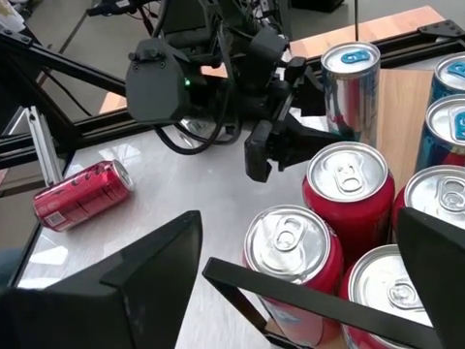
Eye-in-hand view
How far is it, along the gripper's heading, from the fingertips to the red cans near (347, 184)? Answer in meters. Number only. 0.096
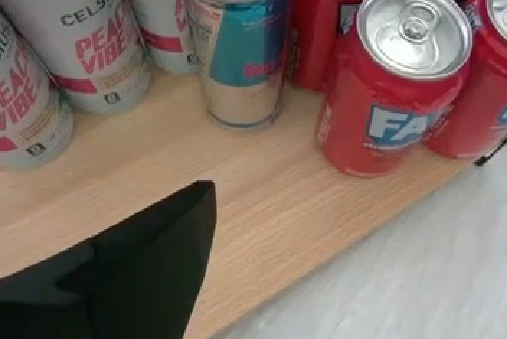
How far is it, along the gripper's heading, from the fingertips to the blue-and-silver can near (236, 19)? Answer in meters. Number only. 0.110
